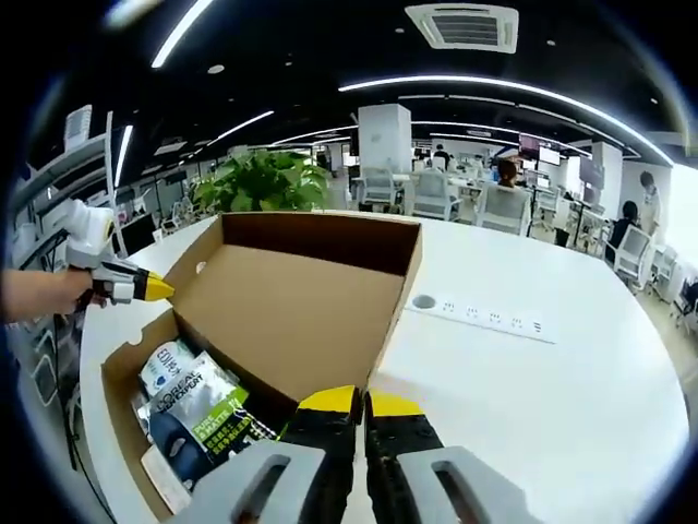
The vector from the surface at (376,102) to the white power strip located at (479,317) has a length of 5.79 m.
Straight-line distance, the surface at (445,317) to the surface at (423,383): 0.14 m.
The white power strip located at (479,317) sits 0.34 m from the camera.
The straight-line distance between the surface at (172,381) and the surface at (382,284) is 0.24 m.
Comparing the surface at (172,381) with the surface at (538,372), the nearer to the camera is the surface at (172,381).
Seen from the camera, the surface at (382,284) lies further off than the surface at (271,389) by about 0.04 m.
